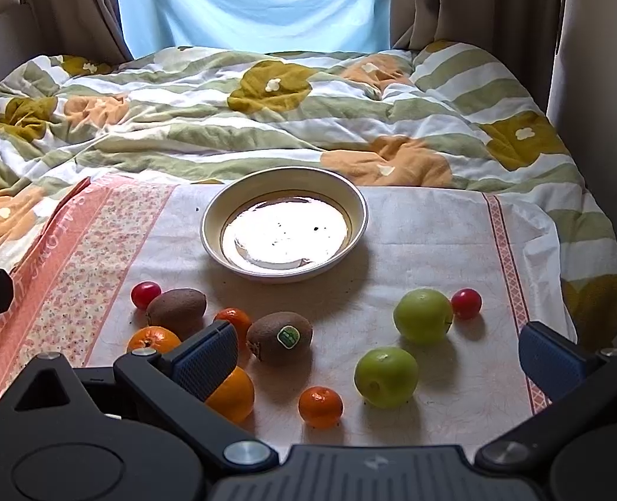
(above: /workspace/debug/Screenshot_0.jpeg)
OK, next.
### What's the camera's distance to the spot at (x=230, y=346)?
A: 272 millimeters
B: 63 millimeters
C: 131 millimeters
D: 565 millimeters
C

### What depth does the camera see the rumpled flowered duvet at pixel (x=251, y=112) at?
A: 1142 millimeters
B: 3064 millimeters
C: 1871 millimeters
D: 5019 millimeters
A

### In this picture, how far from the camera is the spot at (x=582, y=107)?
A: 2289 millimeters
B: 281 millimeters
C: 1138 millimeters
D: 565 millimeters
C

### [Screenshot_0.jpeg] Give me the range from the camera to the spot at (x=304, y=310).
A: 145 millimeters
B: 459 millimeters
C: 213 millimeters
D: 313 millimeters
B

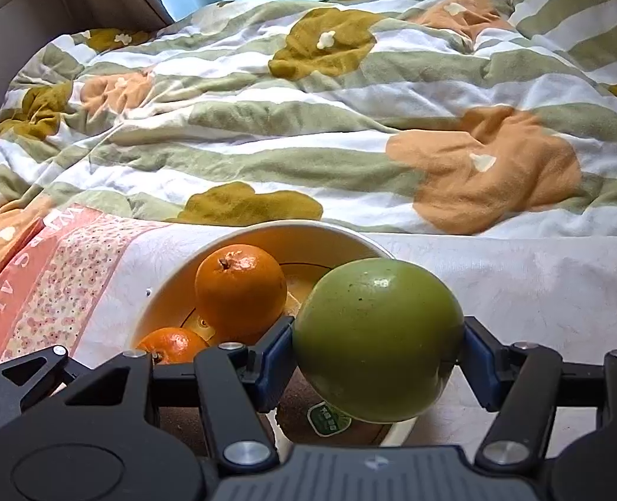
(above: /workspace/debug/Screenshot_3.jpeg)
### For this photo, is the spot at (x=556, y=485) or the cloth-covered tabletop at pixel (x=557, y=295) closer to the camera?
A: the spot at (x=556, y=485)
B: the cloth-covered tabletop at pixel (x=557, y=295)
A

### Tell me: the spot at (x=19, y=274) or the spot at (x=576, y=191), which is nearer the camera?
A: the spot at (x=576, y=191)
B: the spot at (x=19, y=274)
B

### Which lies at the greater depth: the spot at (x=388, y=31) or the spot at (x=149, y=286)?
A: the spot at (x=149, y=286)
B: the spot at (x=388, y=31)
B

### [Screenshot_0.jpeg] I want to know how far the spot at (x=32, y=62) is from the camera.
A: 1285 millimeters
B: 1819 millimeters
A

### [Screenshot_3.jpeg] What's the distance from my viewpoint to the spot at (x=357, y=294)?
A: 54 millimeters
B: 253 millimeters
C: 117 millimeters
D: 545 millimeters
C

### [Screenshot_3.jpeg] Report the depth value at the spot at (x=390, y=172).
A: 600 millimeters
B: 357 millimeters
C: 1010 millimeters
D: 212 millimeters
A

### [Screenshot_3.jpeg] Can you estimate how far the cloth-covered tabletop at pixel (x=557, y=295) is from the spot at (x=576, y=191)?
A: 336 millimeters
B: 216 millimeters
A

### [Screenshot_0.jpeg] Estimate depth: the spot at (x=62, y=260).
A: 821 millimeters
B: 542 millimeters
B

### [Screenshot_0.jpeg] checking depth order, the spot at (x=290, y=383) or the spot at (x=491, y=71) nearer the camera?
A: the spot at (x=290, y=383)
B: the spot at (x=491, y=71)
A

